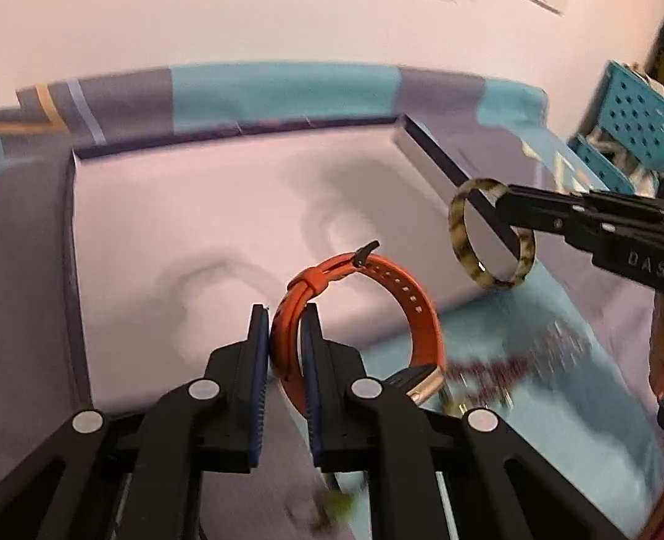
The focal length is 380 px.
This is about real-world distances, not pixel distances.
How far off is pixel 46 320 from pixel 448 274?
0.867 feet

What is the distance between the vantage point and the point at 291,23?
304 millimetres

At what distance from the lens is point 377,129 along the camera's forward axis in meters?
0.336

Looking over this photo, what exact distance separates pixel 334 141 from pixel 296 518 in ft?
0.935

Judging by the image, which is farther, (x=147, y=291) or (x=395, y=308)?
(x=395, y=308)

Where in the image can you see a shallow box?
(81, 265)

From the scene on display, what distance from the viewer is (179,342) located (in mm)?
187

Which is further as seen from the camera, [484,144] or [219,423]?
[484,144]

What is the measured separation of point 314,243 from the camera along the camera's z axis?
0.831 ft

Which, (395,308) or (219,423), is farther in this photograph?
(395,308)

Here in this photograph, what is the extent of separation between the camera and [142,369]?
0.562 feet

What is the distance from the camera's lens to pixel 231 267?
8.84 inches

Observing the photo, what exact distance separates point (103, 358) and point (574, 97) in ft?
3.005

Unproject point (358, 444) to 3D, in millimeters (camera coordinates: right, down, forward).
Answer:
(6, 34, 69)

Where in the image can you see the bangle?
(461,225)

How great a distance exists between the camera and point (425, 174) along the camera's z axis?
336 mm

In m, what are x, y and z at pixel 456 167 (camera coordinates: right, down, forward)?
(0.110, -0.085, 0.308)

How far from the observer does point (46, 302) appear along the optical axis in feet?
0.564

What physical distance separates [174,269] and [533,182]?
15.22 inches

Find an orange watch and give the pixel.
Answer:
[393,297]
